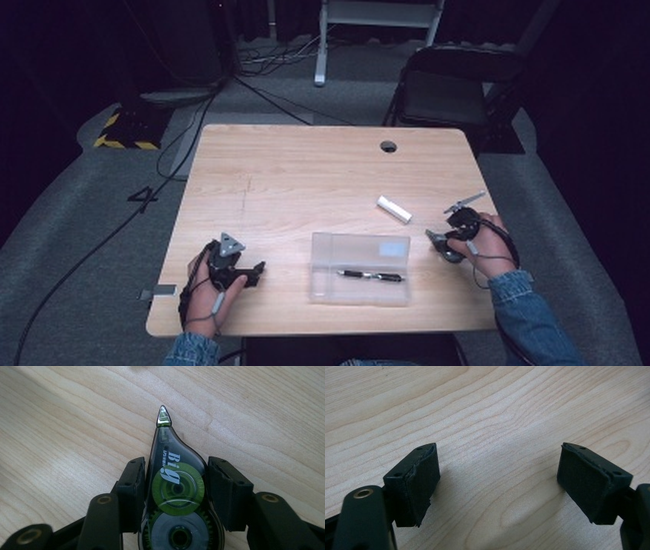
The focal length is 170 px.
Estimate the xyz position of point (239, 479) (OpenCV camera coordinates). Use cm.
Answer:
(3.3, 0.9, 7.0)

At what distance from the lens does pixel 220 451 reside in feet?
0.37

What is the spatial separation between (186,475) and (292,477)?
0.264 ft

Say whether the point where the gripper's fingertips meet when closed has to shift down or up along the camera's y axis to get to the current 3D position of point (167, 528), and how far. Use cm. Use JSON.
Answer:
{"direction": "down", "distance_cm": 2.7}

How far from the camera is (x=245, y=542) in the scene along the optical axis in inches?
4.11

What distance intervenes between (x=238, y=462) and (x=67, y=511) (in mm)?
118

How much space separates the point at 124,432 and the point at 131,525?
0.06 m

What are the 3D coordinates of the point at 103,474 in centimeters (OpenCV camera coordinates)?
(-3.9, 1.1, 11.0)

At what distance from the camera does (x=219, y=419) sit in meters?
0.11

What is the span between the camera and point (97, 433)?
11.3 centimetres

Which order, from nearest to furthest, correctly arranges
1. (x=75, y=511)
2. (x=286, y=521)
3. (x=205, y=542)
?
(x=286, y=521)
(x=205, y=542)
(x=75, y=511)

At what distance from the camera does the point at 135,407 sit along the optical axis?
11.4 cm

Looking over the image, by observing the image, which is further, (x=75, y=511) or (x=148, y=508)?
(x=75, y=511)

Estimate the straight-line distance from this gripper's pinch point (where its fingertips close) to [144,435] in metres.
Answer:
0.03

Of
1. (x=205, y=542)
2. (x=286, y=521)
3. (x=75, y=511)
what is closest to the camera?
(x=286, y=521)

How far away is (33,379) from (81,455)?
65mm

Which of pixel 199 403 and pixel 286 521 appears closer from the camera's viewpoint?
pixel 286 521

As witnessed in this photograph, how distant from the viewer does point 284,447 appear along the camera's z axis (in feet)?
0.37

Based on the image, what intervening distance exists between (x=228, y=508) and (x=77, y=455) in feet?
0.32

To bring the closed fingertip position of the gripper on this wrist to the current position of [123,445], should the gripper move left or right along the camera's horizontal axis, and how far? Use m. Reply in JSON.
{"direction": "left", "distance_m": 0.035}

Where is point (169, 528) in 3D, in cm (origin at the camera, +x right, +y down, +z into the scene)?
(0.3, 3.4, 8.0)

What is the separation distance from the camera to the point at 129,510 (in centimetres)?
7.1

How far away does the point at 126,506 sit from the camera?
0.07m

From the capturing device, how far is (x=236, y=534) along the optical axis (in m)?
0.10

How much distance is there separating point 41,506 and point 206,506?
0.345 ft

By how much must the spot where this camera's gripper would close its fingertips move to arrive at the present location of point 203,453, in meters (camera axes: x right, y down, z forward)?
(0.019, -0.010, -0.001)

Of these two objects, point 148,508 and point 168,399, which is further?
point 168,399
